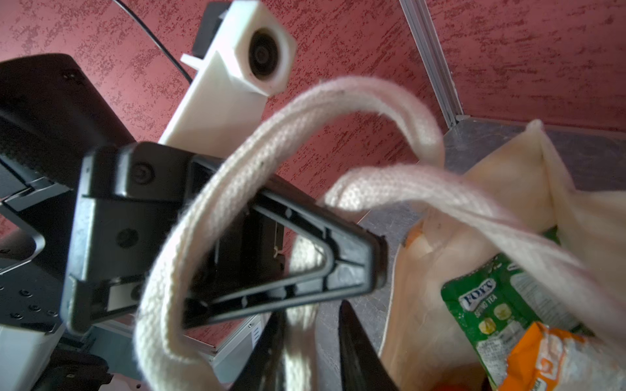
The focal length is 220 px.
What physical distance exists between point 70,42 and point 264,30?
48.7 cm

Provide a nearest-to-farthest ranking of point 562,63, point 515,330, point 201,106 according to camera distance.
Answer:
1. point 201,106
2. point 515,330
3. point 562,63

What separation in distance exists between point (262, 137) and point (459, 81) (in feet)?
2.311

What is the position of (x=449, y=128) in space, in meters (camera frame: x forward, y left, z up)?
(0.678, -0.432, 0.178)

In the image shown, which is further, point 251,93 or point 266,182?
point 251,93

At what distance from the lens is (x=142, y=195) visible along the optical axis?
3.13 inches

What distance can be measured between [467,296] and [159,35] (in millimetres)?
588

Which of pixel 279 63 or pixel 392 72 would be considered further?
pixel 392 72

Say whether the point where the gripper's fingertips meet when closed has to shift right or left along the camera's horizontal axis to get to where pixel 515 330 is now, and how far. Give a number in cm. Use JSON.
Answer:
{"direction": "right", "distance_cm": 19.5}

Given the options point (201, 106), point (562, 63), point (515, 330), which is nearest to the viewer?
point (201, 106)

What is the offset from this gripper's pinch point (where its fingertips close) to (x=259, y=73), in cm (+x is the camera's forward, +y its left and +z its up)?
(1.8, 2.5, 10.6)

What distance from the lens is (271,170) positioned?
0.248ft

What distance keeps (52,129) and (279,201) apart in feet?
0.424

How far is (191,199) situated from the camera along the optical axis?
8.8cm

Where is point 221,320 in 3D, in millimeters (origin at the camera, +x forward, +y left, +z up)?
(78, 31, -43)

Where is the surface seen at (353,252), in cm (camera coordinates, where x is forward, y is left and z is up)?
(6.7, -1.3, -1.8)

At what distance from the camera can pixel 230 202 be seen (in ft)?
0.228

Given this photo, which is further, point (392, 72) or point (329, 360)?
point (392, 72)

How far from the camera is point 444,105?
644 millimetres

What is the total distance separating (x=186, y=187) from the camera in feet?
0.293

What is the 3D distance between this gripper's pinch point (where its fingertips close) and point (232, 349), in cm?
72.0

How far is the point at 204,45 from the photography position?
0.358ft

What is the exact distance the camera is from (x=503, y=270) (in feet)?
0.722

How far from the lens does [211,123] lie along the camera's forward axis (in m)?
0.112

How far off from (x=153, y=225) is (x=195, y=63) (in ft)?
0.250

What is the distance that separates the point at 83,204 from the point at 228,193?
0.182 feet

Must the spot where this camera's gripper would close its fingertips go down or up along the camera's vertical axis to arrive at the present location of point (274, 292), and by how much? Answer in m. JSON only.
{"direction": "up", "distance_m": 0.018}
